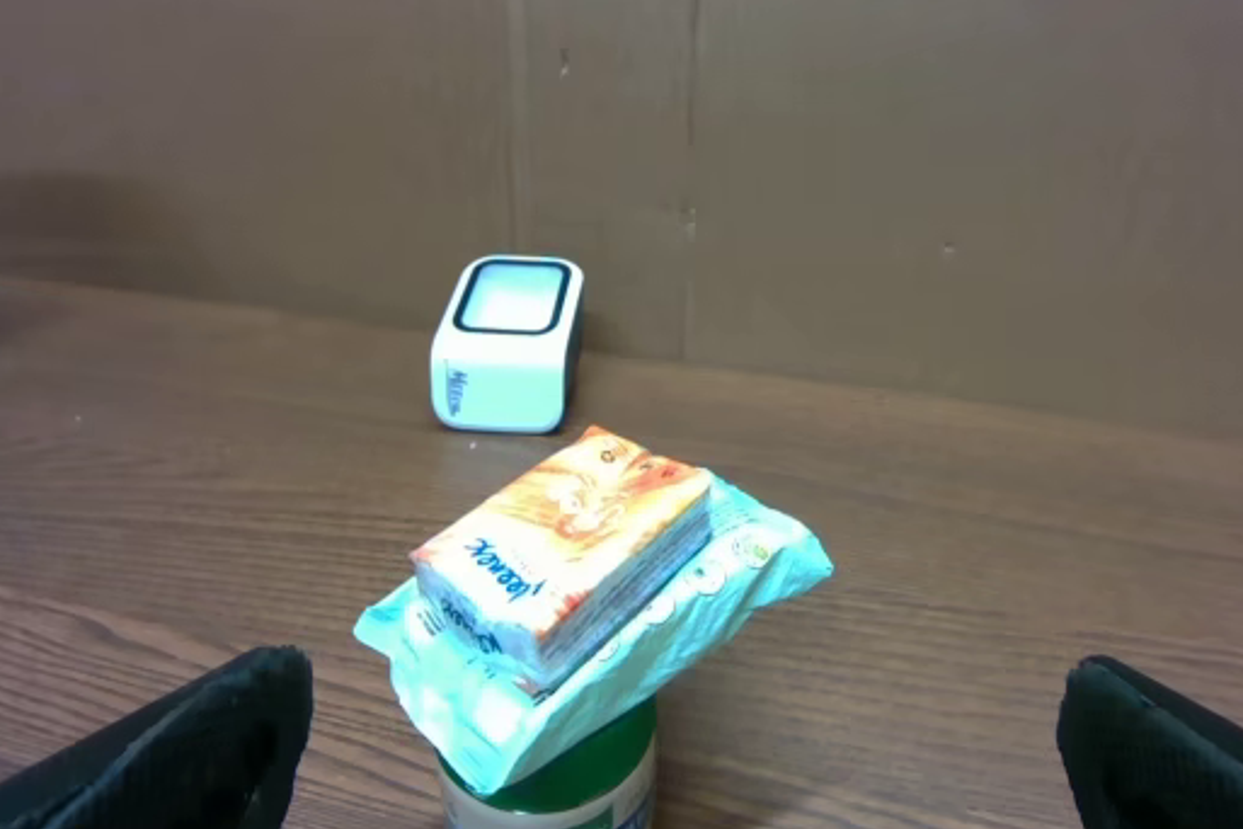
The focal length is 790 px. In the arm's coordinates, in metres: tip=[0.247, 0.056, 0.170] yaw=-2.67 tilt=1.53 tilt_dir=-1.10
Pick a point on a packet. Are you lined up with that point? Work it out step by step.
Packet: at (497, 725)
Spot straight below the gripper: below the image
Error right in the image ≈ -0.044 m
Error up in the image ≈ 0.068 m
Image right, in the arm's axes = (cos(yaw), sin(yaw)) = (cos(-2.67), sin(-2.67)) = (-0.891, -0.454)
Image up, in the arm's axes = (-sin(yaw), cos(yaw)) = (0.454, -0.891)
Move = error right × image right + error up × image up = -0.044 × (-0.891, -0.454) + 0.068 × (0.454, -0.891) = (0.070, -0.041) m
New position = tip + move = (0.247, 0.056) + (0.070, -0.041) = (0.317, 0.015) m
Distance to move = √(0.070² + (-0.041)²) = 0.081 m
Lined up (within 0.02 m)? 0.081 ≥ 0.02, so no
